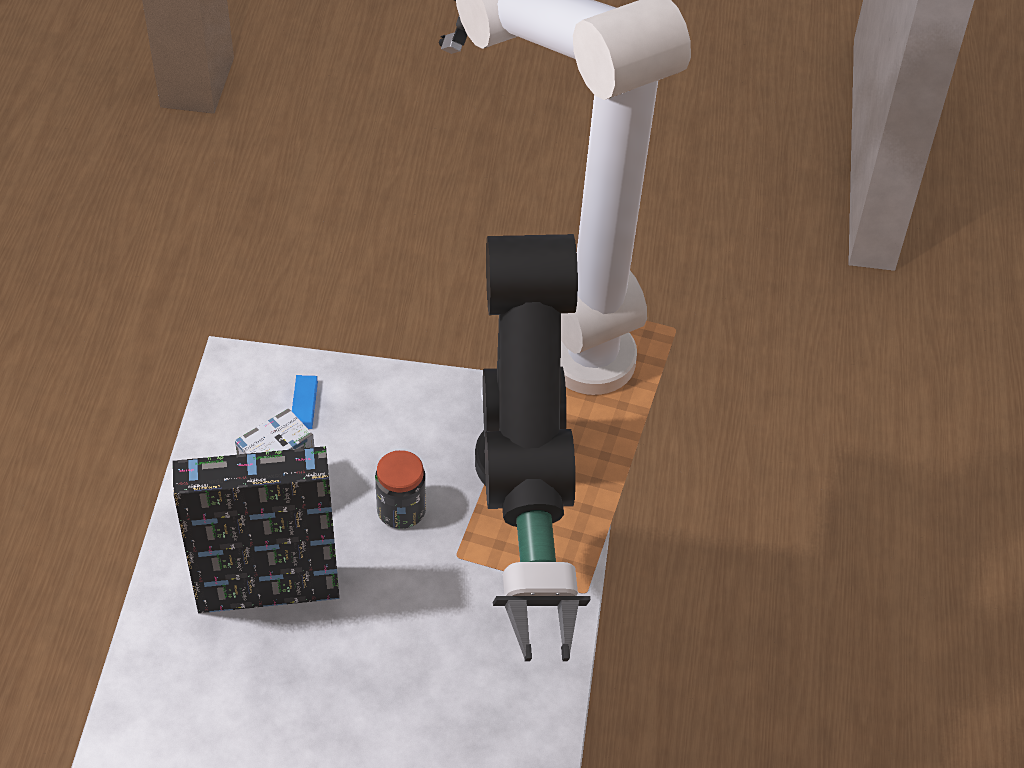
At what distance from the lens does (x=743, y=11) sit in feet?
15.75

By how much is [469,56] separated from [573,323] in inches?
82.91

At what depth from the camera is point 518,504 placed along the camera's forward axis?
235.4 centimetres

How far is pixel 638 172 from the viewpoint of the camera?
246.9 centimetres

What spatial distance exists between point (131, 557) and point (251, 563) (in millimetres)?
1276

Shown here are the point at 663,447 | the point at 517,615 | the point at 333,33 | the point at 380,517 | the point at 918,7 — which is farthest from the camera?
the point at 333,33

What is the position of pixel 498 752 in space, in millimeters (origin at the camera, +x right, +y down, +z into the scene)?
(-18, 501, 2419)

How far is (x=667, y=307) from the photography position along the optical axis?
4.13m

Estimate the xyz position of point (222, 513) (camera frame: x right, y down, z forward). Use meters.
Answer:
(-0.384, 0.172, 2.357)

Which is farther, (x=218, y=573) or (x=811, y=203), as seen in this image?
(x=811, y=203)

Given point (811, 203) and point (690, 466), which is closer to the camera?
point (690, 466)

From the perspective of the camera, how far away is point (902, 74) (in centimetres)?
375.7

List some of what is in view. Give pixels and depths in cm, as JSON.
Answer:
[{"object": "box", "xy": [257, 528], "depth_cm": 239.6}]

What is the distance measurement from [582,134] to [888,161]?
0.86 metres

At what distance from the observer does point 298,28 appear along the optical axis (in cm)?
470.3

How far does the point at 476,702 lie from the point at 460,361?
5.322ft

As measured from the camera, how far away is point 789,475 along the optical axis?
383.8 cm

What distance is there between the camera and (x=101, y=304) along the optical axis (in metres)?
4.08
